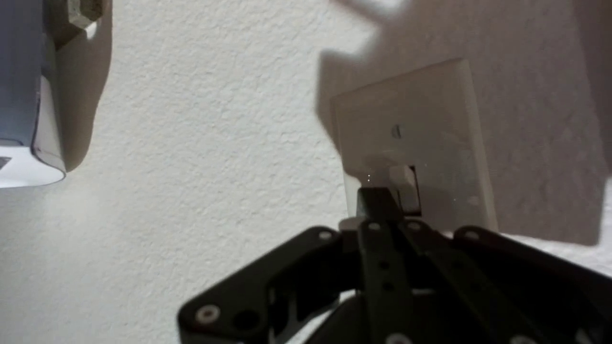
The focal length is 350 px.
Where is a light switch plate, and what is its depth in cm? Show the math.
Position in the image: (407, 122)
Edges: (343, 166), (483, 144)
Apparent span = sqrt((483 - 343)^2 + (166 - 144)^2) = 142 px
Physical span: about 6.9 cm
Distance = focal length * physical span / apparent span = 350 * 6.9 / 142 = 17.0 cm
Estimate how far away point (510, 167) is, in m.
0.149
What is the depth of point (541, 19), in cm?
14.5
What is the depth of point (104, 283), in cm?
33.4
